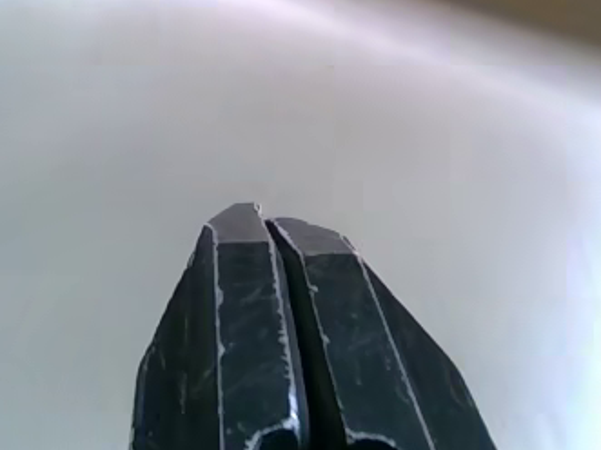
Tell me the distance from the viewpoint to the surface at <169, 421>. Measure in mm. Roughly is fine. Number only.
62
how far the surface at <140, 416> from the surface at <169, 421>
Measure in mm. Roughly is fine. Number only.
4
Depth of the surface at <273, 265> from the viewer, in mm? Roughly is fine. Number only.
74
